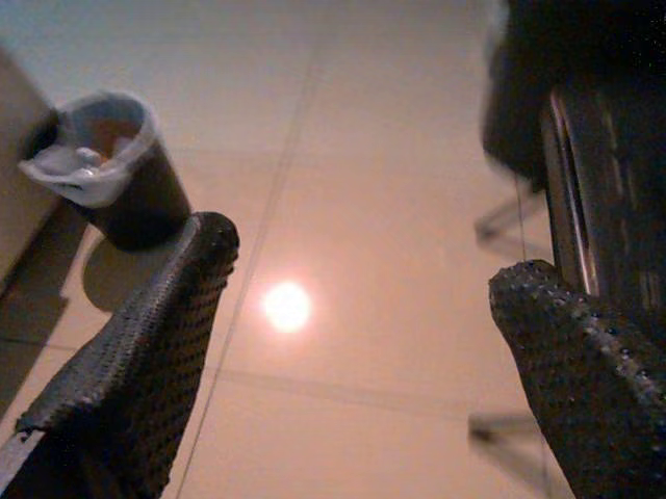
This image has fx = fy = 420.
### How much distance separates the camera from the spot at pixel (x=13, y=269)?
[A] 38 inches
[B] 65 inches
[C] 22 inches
A

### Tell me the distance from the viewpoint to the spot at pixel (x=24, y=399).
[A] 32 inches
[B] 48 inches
A

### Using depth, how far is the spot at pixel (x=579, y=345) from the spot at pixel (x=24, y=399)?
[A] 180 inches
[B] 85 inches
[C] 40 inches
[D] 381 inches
C

